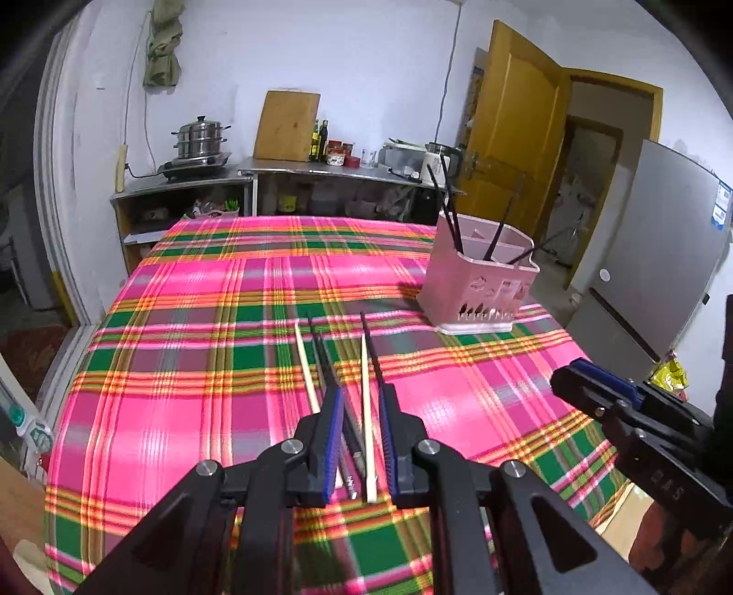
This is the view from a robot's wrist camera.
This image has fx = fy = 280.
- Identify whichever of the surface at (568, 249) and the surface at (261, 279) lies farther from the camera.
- the surface at (568, 249)
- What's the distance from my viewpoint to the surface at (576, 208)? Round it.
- Looks like 2.9 metres.
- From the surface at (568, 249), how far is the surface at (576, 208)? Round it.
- Looks like 0.6 metres.
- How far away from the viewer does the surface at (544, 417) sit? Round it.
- About 0.3 metres.
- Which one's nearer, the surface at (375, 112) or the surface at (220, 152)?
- It looks like the surface at (220, 152) is nearer.
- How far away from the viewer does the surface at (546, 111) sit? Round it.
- 1.2 metres or so.
